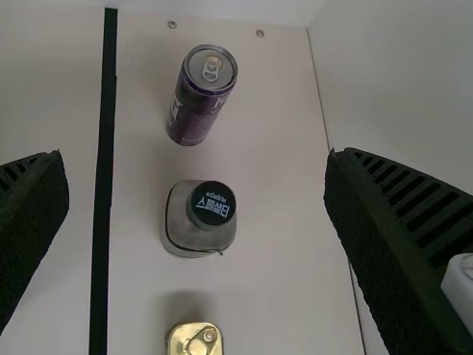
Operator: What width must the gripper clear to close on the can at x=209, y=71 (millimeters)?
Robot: Roughly 53 millimeters.
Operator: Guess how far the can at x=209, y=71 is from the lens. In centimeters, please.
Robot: Around 37.4 centimeters.
